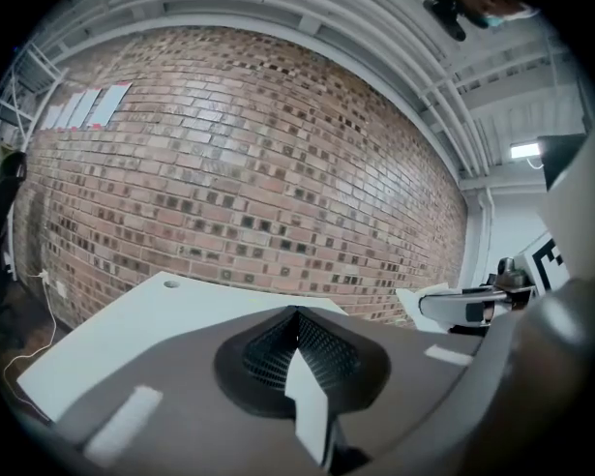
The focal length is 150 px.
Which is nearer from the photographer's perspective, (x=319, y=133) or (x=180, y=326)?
(x=180, y=326)

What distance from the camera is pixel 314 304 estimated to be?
0.636 metres

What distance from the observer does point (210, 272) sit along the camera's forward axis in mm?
550

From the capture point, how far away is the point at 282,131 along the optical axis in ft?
1.962

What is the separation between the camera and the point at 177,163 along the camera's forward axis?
46.1cm

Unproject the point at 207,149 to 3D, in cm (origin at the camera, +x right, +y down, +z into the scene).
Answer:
(-38.0, -37.4, 49.8)

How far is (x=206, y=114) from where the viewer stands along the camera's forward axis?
471 mm

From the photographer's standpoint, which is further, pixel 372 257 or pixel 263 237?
pixel 372 257

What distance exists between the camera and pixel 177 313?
295mm

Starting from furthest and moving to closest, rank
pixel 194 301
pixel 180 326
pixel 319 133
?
1. pixel 319 133
2. pixel 194 301
3. pixel 180 326

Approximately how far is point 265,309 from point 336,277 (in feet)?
1.396

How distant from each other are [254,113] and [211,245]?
638mm

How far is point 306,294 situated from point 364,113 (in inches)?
47.68

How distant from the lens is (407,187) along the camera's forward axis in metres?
0.946

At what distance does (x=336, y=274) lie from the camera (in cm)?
75.9

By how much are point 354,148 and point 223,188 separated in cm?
74.8

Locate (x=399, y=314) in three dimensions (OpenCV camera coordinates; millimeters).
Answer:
(881, 671, 1040)

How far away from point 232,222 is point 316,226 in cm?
38.3

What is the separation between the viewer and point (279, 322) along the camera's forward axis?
0.280 feet

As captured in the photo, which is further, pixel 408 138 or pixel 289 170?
pixel 408 138

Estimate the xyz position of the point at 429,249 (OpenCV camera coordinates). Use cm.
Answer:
(127.4, 11.4, 113.9)

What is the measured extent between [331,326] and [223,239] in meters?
0.582

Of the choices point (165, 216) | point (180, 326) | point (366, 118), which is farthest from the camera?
point (366, 118)
